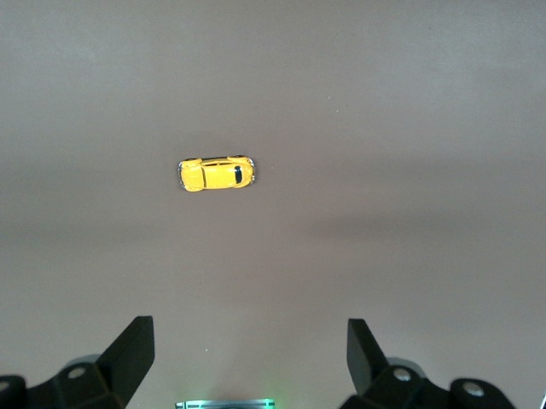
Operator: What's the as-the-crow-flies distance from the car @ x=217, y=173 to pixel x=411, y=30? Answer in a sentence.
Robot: I'd say 0.332 m.
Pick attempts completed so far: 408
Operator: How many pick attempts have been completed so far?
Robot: 408 pick attempts
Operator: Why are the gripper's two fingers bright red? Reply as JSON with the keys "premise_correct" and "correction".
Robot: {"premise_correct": false, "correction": "The gripper's two fingers are black, not red."}
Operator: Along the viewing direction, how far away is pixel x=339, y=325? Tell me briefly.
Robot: Depth: 0.598 m.
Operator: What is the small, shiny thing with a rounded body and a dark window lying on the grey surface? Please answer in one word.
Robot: Car
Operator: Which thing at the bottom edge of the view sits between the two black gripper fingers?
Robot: A teal-blue strip, only partly in view, is between the two black gripper fingers.
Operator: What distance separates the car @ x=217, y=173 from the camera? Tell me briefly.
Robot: Depth: 0.466 m.
